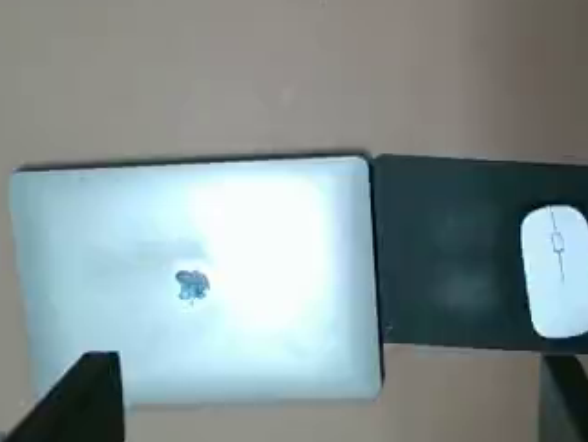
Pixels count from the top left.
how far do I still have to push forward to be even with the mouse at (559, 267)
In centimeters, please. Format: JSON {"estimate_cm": 40.5}
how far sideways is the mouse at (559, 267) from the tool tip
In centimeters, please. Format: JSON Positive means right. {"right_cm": 15.0}
